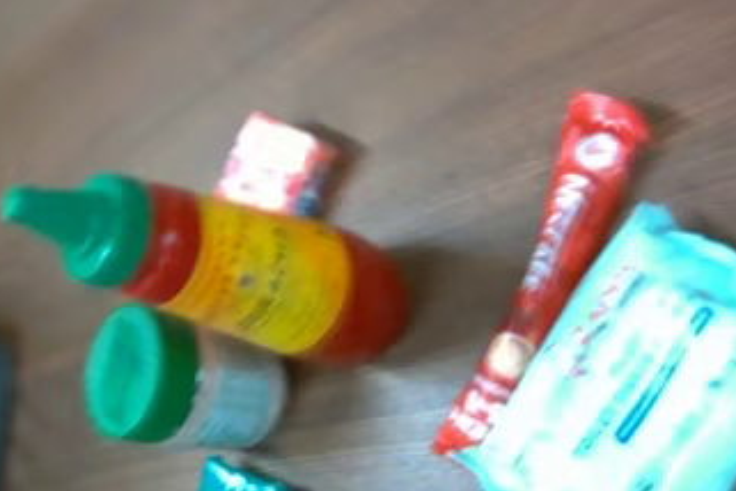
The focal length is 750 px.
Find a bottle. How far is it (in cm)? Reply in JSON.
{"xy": [271, 278], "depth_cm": 28.4}
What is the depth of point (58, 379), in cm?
57.1
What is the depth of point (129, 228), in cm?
25.0
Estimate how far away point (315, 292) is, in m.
0.297
